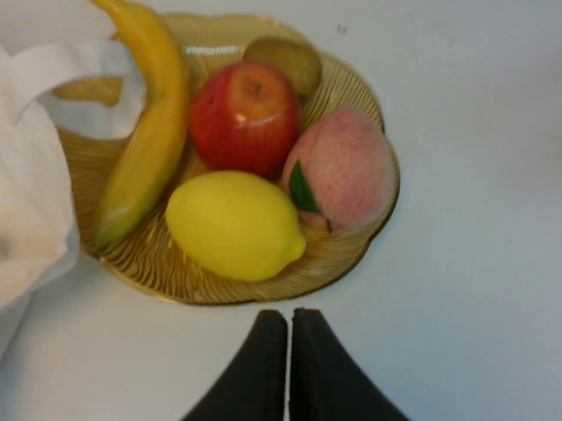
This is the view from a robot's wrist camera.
Between point (153,327) and the peach near (348,164), what's the distance?
About 152 mm
please estimate depth for the peach near (348,164)
About 312 mm
Tell me the distance from the viewpoint to point (394,66).
About 494 mm
distance camera point (153,327)
About 318 mm
Point (484,293) further away than point (268,194)? (Y/N)
Y
Work out which of point (503,38) and point (224,224) is closer to the camera.
Point (224,224)
How far off is point (533,363) from whoever took this picture?
About 364 mm
